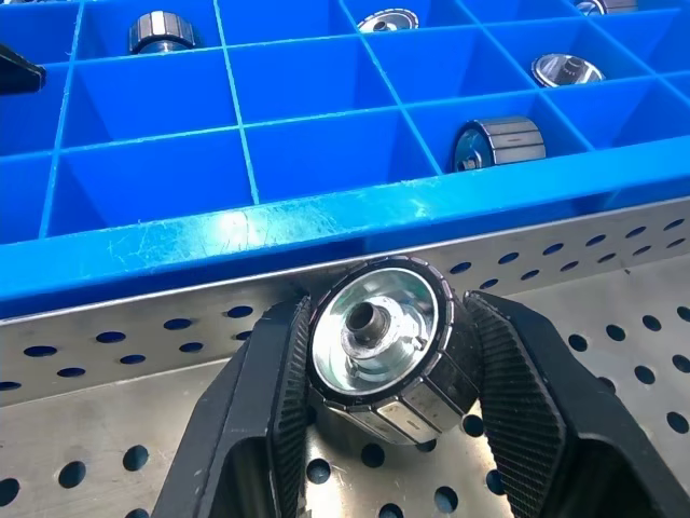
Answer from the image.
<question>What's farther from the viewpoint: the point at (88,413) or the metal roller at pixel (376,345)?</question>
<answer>the point at (88,413)</answer>
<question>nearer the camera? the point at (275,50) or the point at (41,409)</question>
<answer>I'd say the point at (41,409).</answer>
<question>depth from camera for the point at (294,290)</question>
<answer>That's 0.106 m.</answer>
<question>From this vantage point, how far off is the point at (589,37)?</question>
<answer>About 0.172 m from the camera.</answer>
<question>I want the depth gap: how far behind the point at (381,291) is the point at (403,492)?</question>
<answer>0.023 m farther.</answer>
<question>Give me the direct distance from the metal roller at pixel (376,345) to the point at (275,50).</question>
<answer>Somewhere around 0.117 m.</answer>
